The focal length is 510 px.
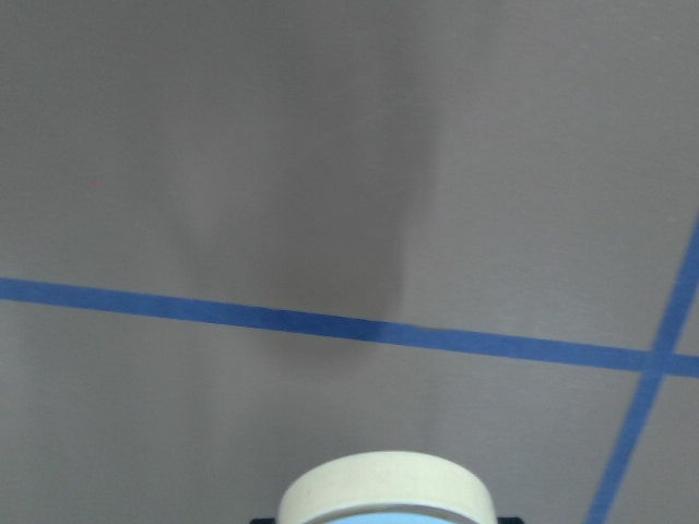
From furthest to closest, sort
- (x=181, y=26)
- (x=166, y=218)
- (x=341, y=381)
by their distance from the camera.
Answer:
(x=341, y=381) → (x=166, y=218) → (x=181, y=26)

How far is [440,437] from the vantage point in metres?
0.227

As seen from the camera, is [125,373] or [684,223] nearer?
[684,223]

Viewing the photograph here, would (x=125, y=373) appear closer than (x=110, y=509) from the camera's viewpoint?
Yes

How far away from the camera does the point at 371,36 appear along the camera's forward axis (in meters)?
0.170

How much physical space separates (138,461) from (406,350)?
0.139 m

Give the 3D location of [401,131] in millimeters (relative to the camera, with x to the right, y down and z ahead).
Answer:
(18, -47, 180)

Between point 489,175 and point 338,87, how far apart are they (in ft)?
0.206

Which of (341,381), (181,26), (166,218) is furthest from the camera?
(341,381)

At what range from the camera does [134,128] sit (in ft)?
0.596

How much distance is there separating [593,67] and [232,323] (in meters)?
0.165

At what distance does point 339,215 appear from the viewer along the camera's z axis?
0.192 meters

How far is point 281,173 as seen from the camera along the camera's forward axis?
18.8 cm

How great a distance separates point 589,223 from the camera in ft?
0.622

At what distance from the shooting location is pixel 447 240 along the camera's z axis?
0.194 metres

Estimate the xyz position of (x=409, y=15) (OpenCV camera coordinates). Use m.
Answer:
(0.020, -0.082, 0.168)

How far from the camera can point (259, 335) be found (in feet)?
0.699

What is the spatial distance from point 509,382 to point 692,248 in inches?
3.44

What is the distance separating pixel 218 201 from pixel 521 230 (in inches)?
4.53

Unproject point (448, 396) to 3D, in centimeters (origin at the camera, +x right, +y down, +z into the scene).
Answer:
(4.3, 5.7, 21.9)

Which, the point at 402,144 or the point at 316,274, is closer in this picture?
the point at 402,144

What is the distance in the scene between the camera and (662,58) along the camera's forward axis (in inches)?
6.63

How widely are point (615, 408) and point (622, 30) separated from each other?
0.151 m
